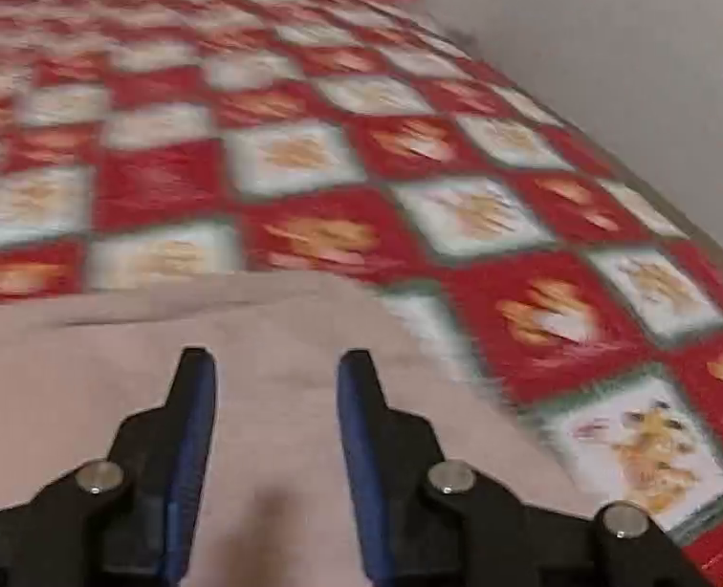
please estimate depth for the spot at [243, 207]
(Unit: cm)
Maybe 38.1 centimeters.
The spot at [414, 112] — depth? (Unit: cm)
50.4 centimeters or so.
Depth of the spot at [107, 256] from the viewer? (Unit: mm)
Roughly 340 millimeters from the viewpoint.
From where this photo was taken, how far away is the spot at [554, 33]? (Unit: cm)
I'd estimate 153.7 centimeters.
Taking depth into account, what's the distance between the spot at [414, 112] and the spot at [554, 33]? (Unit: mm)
My estimate is 1299 millimeters.
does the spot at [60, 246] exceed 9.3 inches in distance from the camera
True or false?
true
